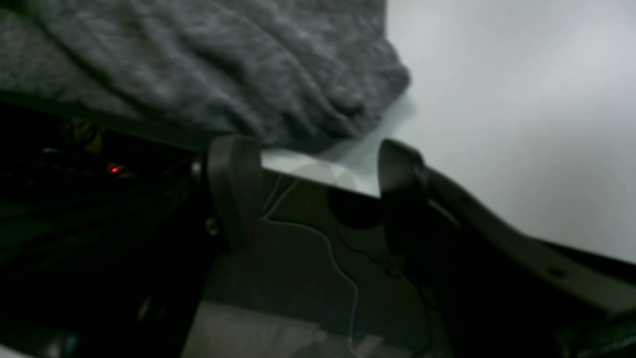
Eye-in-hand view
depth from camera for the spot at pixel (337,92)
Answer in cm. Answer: 12 cm
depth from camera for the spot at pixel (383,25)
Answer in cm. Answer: 13 cm
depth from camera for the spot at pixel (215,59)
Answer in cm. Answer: 11 cm
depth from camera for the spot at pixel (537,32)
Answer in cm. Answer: 13 cm
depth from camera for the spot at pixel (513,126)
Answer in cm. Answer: 14 cm
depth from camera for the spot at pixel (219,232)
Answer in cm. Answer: 8 cm
